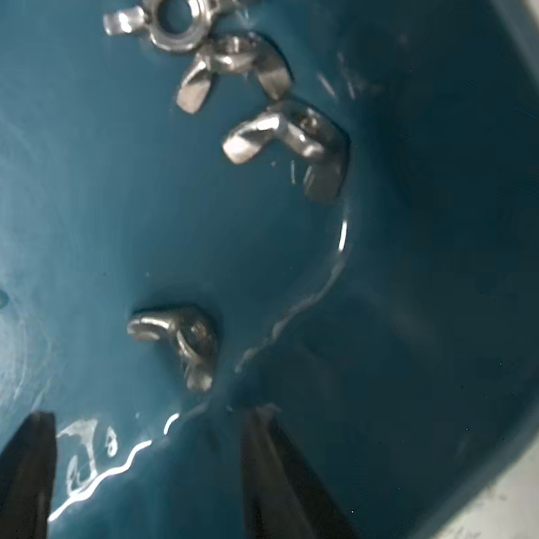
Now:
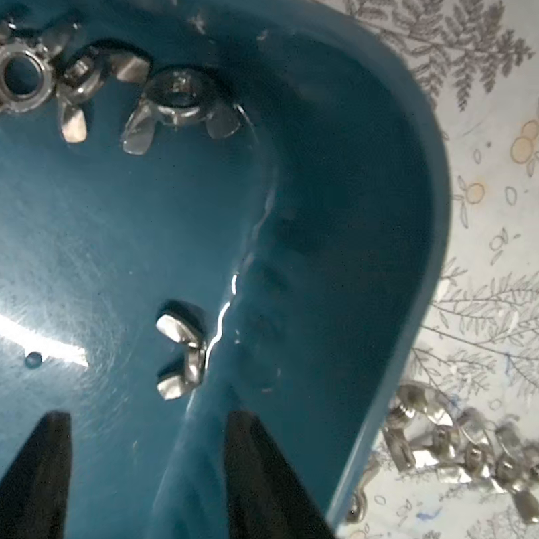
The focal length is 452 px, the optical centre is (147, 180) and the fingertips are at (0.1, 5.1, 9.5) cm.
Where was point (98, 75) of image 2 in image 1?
[250, 59]
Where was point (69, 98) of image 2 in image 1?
[212, 61]
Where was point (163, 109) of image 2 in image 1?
[294, 131]
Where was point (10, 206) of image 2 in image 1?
[80, 127]
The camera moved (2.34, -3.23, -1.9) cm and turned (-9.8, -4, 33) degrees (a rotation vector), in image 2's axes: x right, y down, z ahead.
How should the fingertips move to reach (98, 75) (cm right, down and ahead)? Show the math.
In image 1: (250, 59)
Lens distortion: small
With the camera's turn undone = (250, 59) rotated by (9.8, 4, -33) degrees = (177, -77)
Disparity in y = -77 − 75 = -152 px
Pixels from centre = -77 − 180 = -257 px
Depth = (focal length × move down − pixels from centre × move ahead) / disparity = (452 × (-3.23) − (-257) × (-1.9)) / (-152) = (-1459.96 − 488.3) / (-152) = -1948.26 / (-152) = 12.8 cm
Right of the camera ≈ -1.4 cm
Down from the camera ≈ -2.8 cm
From the fingertips = (right, down, depth) − fingertips = (-1.4, -2.8, 12.8) − (0.1, 5.1, 9.5) = (-1.5, -7.9, 3.3) cm
If I closed now, would that point be between the fingertips? no
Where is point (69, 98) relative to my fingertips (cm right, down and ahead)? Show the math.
In image 1: (212, 61)
Lens distortion: small
With the camera's turn undone = (212, 61) rotated by (9.8, 4, -33) degrees = (144, -51)
Disparity in y = -51 − 98 = -149 px
Pixels from centre = -51 − 180 = -231 px
Depth = (focal length × move down − pixels from centre × move ahead) / disparity = (452 × (-3.23) − (-231) × (-1.9)) / (-149) = (-1459.96 − 438.9) / (-149) = -1898.86 / (-149) = 12.7 cm
Right of the camera = (x − centre x) × depth / focal length = (69 − 147) × 12.7 / 452 = -2.2 cm
Down from the camera = (y − centre y) × depth / focal length = (98 − 180) × 12.7 / 452 = -2.3 cm
From the fingertips = (right, down, depth) − fingertips = (-2.2, -2.3, 12.7) − (0.1, 5.1, 9.5) = (-2.3, -7.4, 3.2) cm
If I closed now, would that point be between the fingertips? no
